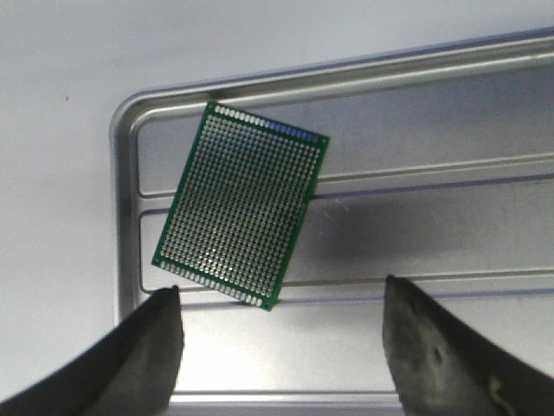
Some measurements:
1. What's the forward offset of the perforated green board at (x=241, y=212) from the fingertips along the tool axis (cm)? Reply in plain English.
Along the tool axis, the perforated green board at (x=241, y=212) sits beyond the tool tip by 7.5 centimetres.
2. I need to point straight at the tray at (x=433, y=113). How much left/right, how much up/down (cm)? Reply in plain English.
Aiming the tool tip at the tray at (x=433, y=113) without moving forward requires 6.2 centimetres right and 4.3 centimetres up.
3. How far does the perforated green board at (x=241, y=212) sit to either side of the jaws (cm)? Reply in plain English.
The TCP must translate sideways to align with the perforated green board at (x=241, y=212), by 1.7 centimetres left.
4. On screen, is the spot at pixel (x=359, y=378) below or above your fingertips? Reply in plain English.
In the frame, the spot at pixel (x=359, y=378) is below the fingertips.
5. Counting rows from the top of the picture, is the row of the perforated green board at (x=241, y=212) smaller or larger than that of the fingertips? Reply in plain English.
The row number is smaller for the perforated green board at (x=241, y=212).
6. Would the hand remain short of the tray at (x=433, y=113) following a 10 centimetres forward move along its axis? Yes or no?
No
